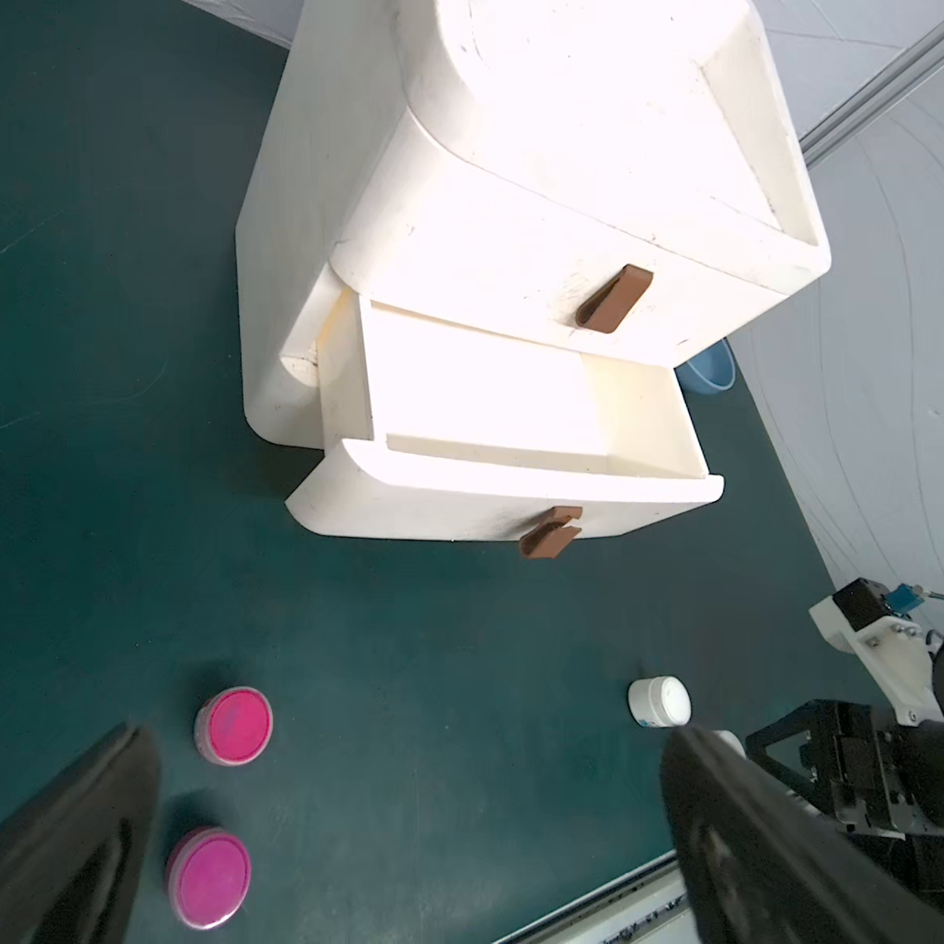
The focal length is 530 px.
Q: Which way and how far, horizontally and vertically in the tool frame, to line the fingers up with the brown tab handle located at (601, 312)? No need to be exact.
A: 9 centimetres to the right / 3 centimetres up.
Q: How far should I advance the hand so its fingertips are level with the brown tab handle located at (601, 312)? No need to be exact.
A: About 20 centimetres.
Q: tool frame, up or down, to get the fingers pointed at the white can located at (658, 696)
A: Down.
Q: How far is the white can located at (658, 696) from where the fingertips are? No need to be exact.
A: About 39 centimetres.
